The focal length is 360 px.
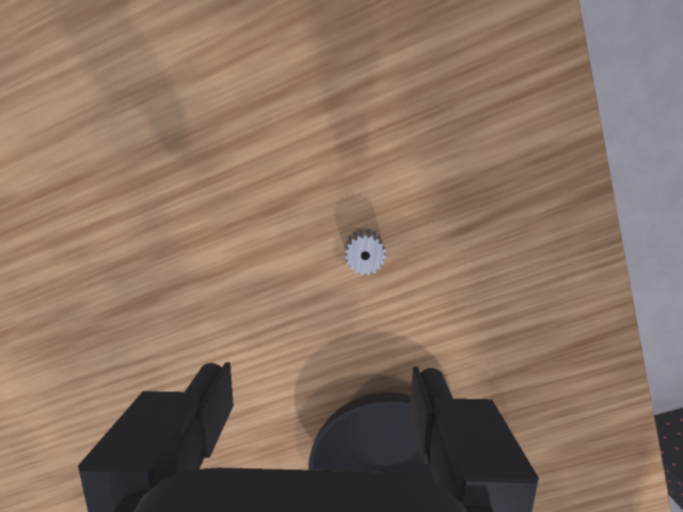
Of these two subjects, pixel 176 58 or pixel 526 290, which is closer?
pixel 176 58

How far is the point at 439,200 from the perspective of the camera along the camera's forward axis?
0.242 metres

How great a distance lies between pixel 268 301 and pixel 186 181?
100mm

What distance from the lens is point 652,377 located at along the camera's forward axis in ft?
4.000

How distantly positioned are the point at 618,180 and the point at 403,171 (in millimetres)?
1110

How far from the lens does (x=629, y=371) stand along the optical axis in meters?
0.276

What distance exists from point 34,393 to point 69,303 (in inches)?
3.63

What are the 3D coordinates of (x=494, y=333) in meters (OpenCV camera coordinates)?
(0.114, 0.057, 0.270)

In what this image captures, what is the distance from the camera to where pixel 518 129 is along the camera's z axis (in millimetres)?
229

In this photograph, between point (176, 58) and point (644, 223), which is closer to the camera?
point (176, 58)

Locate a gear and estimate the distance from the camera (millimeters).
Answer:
(362, 244), 228 millimeters

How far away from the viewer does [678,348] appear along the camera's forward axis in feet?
3.892

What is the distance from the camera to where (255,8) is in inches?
8.39

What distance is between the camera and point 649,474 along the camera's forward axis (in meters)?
0.303

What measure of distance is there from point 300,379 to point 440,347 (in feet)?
0.364

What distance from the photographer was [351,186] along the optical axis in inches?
9.50

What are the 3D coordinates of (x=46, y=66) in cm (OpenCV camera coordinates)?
(-18.3, -11.7, 22.5)

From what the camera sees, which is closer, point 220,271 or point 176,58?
point 176,58
